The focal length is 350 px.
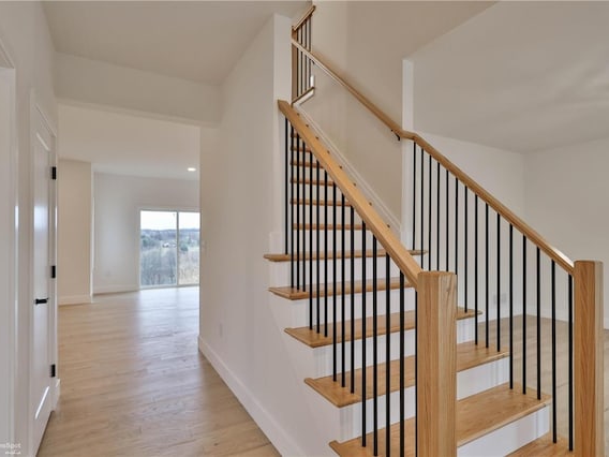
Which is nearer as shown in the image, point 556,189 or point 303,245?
point 303,245

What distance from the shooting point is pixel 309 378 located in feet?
5.71

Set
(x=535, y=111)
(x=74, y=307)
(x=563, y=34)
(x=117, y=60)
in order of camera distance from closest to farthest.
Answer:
(x=563, y=34) < (x=117, y=60) < (x=535, y=111) < (x=74, y=307)

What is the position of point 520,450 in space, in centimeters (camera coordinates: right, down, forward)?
(108, 111, 172)

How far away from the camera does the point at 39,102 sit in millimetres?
2095

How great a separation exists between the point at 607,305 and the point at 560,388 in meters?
2.57

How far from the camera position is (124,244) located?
800cm

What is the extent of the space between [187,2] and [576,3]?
2214 millimetres

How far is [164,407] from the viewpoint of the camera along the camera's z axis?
259 centimetres

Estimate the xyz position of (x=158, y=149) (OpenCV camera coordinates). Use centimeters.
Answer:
(-231, -124, 560)

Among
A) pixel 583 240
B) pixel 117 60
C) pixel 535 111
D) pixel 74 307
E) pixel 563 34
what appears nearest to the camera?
pixel 563 34

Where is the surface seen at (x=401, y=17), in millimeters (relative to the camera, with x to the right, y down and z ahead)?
(762, -1651, 2724)

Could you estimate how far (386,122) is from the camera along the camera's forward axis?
2793 millimetres

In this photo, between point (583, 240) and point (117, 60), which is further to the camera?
point (583, 240)

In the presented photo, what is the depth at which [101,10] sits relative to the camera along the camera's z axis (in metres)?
2.23

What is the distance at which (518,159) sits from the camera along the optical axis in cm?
500

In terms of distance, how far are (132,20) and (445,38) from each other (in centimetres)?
208

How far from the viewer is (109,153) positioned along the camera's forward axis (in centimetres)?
594

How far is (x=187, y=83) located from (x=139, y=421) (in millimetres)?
2692

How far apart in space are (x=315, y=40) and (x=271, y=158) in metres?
2.47

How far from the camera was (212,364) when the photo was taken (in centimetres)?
336

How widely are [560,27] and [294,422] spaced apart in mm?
2752

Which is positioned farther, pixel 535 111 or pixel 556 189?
pixel 556 189
